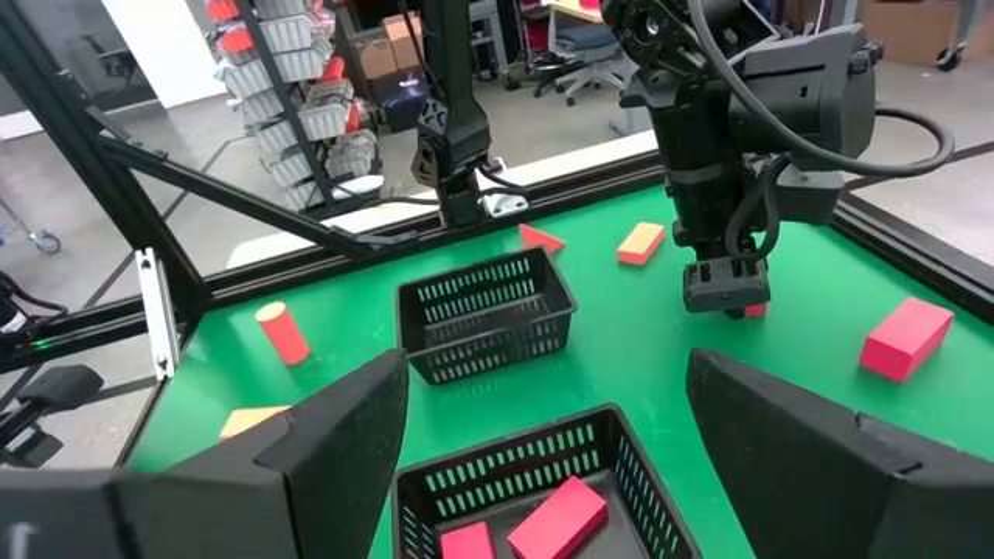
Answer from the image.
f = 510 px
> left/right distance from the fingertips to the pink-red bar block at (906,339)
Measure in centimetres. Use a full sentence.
The left/right displacement of the pink-red bar block at (906,339) relative to the tool tip is 27.1 centimetres right.
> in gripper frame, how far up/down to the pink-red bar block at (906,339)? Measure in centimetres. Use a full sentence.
The TCP, moving up or down in the gripper's own frame to center on the pink-red bar block at (906,339), needs to go 10.3 centimetres down.
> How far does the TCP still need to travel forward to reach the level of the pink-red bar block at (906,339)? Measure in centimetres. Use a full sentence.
The approach depth from the fingertips to the pink-red bar block at (906,339) is about 21.3 centimetres.
